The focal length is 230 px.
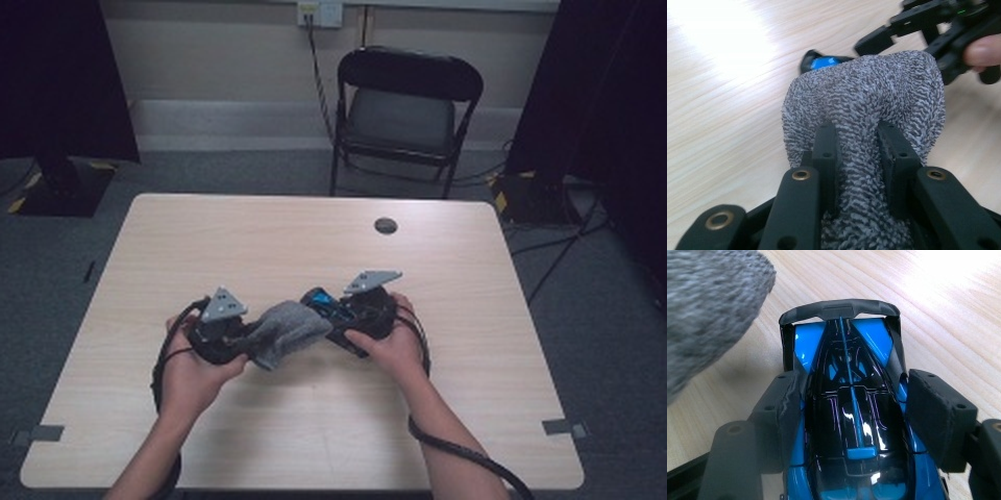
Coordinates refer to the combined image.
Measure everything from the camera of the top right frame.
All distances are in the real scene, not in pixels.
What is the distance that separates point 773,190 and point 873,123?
12.2 centimetres

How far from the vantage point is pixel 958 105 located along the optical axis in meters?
0.255

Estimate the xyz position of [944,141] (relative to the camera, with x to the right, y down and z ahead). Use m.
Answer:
(0.109, 0.016, 0.224)

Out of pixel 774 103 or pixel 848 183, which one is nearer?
pixel 848 183

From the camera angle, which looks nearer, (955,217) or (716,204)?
(955,217)

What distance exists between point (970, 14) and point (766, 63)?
8.13 inches

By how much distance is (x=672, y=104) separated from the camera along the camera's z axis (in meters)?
0.220

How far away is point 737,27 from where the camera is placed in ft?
0.996

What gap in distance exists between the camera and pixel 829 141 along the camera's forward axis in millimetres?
78

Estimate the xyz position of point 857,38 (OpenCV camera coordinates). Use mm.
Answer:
(33, -121, 314)

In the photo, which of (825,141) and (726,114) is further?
(726,114)

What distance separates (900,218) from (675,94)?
247mm

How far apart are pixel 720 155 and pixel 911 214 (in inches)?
6.80

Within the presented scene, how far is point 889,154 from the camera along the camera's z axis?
0.244 ft

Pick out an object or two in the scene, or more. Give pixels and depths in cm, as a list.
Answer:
- cloth (873, 98): 9.6 cm

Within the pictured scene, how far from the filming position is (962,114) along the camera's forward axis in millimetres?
248

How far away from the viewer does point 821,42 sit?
30.0cm

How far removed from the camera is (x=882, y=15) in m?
0.355
